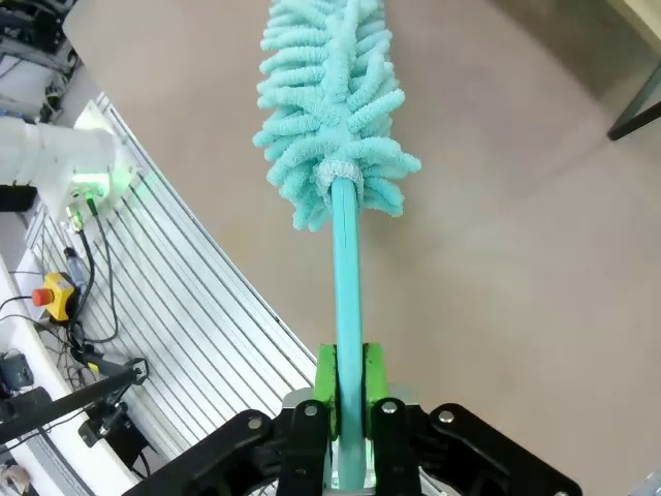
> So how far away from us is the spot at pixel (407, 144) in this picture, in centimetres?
35.3 cm
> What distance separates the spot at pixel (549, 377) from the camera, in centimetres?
33.1 cm
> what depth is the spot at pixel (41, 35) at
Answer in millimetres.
1282 mm
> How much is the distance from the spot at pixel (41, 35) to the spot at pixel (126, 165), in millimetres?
1671 mm
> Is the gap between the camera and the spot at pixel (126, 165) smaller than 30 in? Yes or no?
yes
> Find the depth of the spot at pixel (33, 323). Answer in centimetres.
61.3 cm
